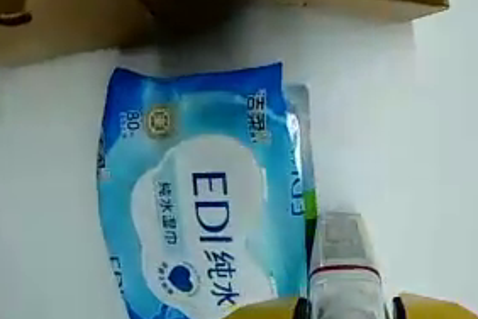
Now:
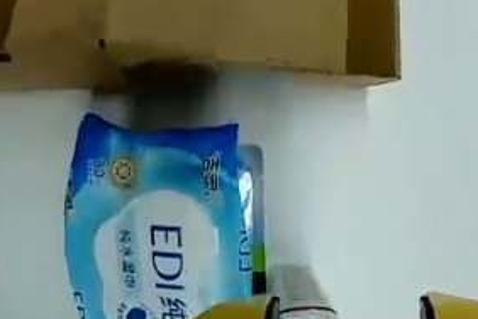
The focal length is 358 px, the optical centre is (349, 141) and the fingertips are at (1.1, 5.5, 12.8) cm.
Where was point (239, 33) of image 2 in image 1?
out of view
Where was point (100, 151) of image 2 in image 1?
[133, 103]
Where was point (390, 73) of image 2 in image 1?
[437, 1]
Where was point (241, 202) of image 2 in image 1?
[290, 141]
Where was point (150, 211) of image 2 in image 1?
[191, 158]
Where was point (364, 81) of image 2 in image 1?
[409, 12]
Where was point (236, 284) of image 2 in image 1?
[288, 230]
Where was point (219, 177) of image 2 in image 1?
[266, 115]
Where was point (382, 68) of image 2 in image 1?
out of view
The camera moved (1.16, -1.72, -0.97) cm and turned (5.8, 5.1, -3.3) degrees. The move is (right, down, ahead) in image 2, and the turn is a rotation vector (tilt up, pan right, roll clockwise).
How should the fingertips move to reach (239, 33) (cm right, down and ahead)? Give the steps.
In image 1: out of view, so can't triangulate
Depth ≈ 17.6 cm
Right of the camera ≈ -5.8 cm
Down from the camera ≈ -5.7 cm
Offset = (right, down, depth) - fingertips = (-5.8, -5.7, 17.6) - (1.1, 5.5, 12.8) = (-6.9, -11.2, 4.8) cm
Between the fingers? no
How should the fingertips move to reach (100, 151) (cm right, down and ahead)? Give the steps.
In image 1: (133, 103)
Lens distortion: too large to triangulate
Depth ≈ 16.5 cm
Right of the camera ≈ -13.9 cm
Down from the camera ≈ 0.6 cm
Offset = (right, down, depth) - fingertips = (-13.9, 0.6, 16.5) - (1.1, 5.5, 12.8) = (-15.0, -4.9, 3.7) cm
Between the fingers? no
